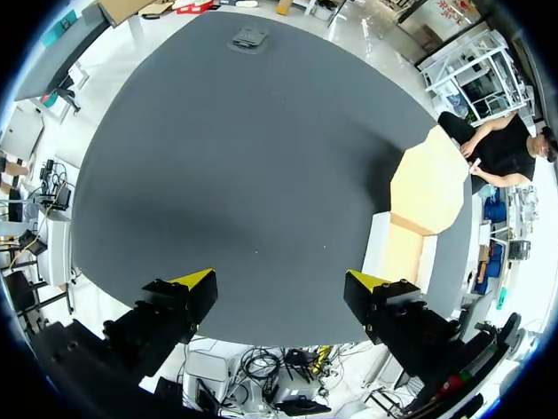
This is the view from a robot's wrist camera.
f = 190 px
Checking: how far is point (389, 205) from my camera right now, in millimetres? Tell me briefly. From the lens, point (389, 205) is about 325 millimeters away.
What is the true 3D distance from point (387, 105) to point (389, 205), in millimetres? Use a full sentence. A straight line from point (387, 105) to point (389, 205) would be 260 millimeters long.
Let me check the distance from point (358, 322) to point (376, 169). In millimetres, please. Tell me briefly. From point (358, 322) to point (376, 169) it is 302 millimeters.
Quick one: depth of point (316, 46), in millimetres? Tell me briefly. In camera coordinates, point (316, 46) has a depth of 324 millimeters.
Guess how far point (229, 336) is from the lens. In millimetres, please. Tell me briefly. Looking through the camera, point (229, 336) is about 235 millimeters away.
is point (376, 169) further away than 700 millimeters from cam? Nope.
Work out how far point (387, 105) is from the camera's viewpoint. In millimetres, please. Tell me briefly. The photo places point (387, 105) at a depth of 358 millimeters.
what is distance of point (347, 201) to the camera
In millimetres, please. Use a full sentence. Seen from the camera, point (347, 201) lies at a depth of 299 millimeters.
